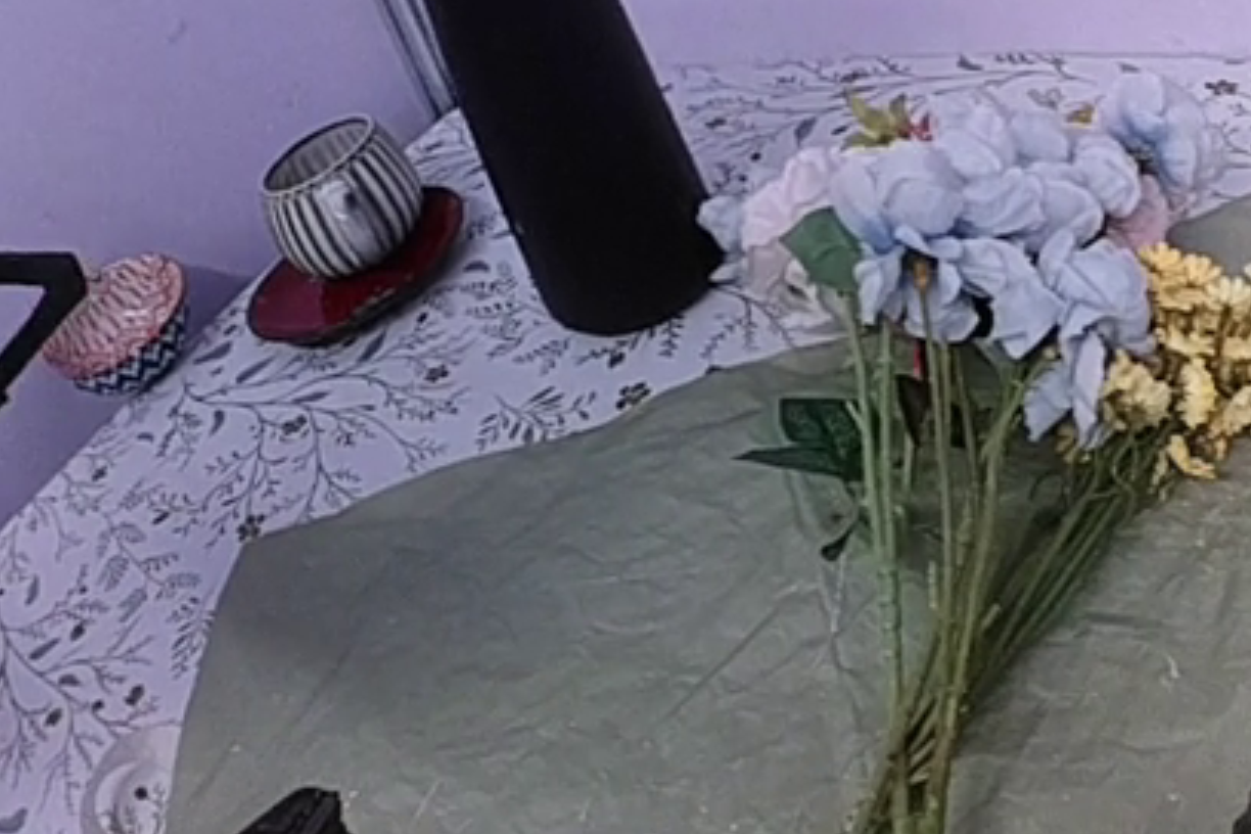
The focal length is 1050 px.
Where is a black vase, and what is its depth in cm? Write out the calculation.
Pixel: (577, 139)
Edge pixels: (478, 143), (649, 70)
Size in the image = sqrt((649 - 478)^2 + (143 - 70)^2) = 186 px
Physical size: about 8.4 cm
Distance = focal length * physical size / size in the image = 1050 * 8.4 / 186 = 47.4 cm
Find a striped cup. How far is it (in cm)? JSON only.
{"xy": [344, 188], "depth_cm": 56.5}
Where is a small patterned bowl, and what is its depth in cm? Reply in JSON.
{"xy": [121, 338], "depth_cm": 59.7}
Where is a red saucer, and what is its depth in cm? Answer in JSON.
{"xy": [298, 311], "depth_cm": 60.4}
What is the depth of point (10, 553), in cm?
50.7
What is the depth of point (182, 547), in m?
0.465
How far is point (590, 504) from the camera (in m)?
0.409
